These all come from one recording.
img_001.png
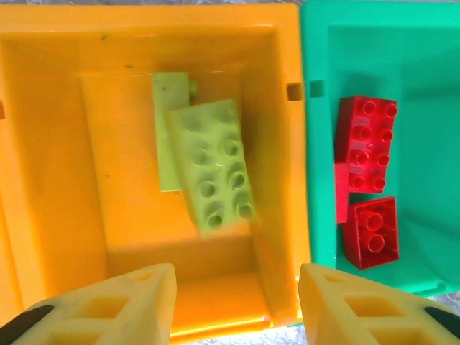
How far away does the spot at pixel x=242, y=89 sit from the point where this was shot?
18.1 centimeters

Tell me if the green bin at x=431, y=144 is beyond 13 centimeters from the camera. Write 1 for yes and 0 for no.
1

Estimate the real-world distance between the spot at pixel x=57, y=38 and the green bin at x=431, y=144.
21.5 centimeters

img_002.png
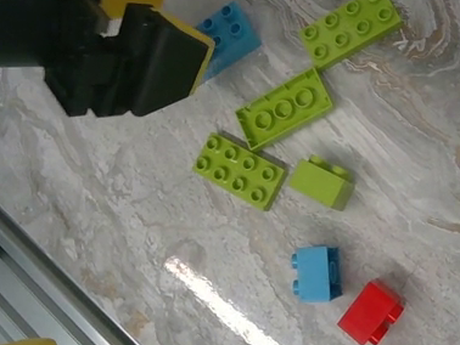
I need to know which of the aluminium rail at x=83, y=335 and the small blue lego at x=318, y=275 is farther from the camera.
The aluminium rail

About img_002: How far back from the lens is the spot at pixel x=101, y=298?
37.7 centimeters

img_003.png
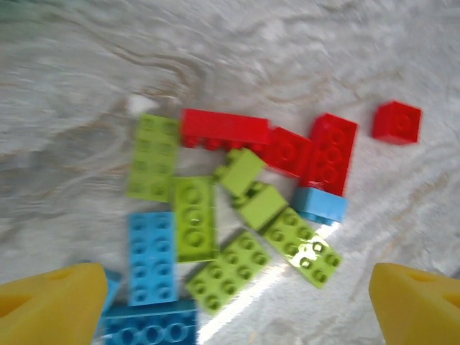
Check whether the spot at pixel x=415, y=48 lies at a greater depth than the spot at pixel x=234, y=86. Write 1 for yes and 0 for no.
1

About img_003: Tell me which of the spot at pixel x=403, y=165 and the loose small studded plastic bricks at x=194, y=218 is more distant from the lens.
The spot at pixel x=403, y=165

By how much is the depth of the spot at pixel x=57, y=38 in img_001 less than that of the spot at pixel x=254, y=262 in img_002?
22.6 centimeters

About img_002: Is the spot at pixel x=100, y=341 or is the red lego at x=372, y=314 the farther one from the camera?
The spot at pixel x=100, y=341

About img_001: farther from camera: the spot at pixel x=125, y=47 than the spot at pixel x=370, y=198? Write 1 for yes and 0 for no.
0

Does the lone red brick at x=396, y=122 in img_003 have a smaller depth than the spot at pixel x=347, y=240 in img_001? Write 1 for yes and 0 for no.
0

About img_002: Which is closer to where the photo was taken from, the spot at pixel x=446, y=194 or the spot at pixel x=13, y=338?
The spot at pixel x=446, y=194

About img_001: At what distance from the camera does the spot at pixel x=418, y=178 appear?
19.9 centimeters

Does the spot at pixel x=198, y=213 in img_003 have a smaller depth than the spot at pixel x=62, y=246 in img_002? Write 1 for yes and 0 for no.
1

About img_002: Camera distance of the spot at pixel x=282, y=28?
34.3 centimeters

